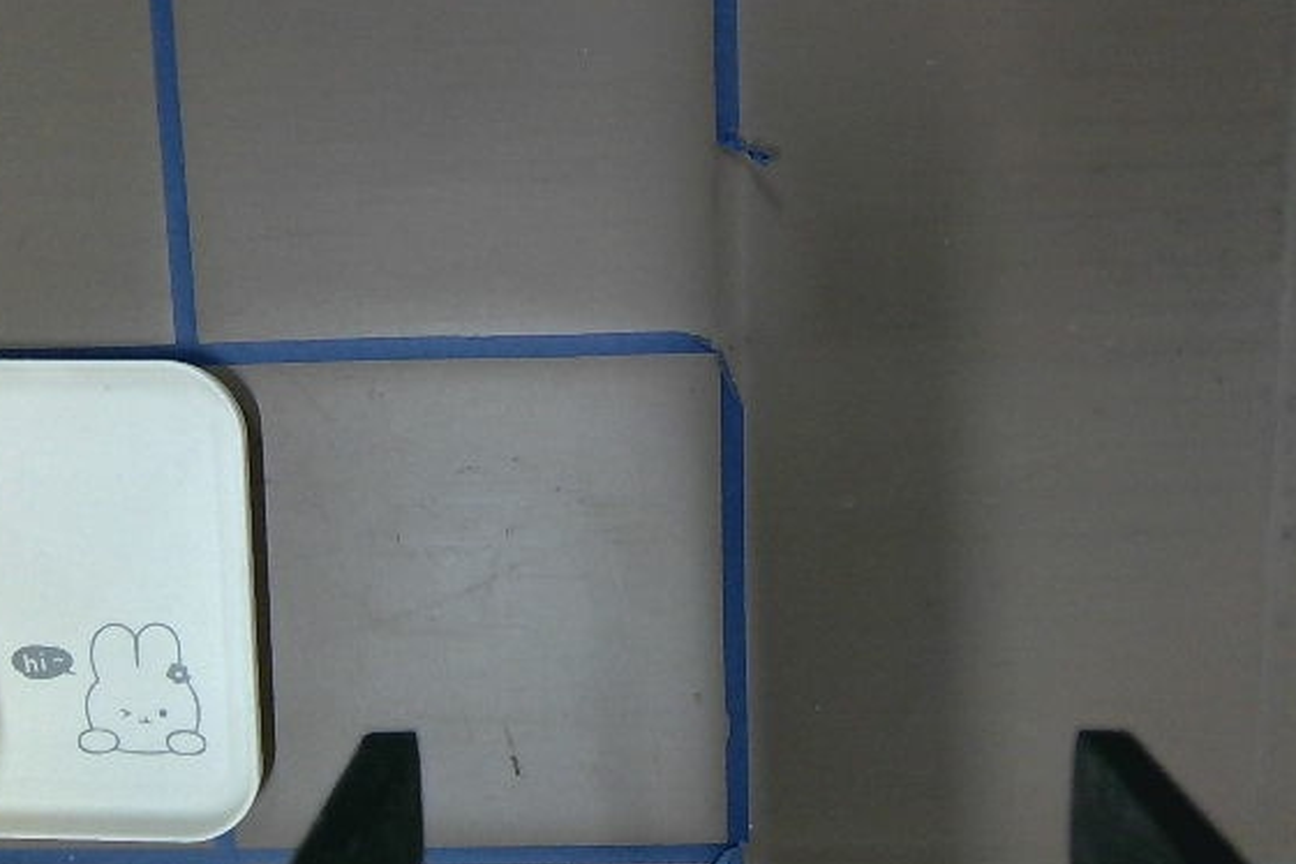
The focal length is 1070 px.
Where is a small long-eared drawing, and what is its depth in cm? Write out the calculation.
Pixel: (142, 696)
Edge pixels: (142, 627), (142, 754)
Size in pixels = 754 − 627 = 127 px
True size ≈ 6.1 cm
Depth = focal length × true size / size in pixels = 1070 × 6.1 / 127 = 51.4 cm
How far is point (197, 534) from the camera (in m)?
0.481
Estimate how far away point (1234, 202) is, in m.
0.458
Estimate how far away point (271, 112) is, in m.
0.460
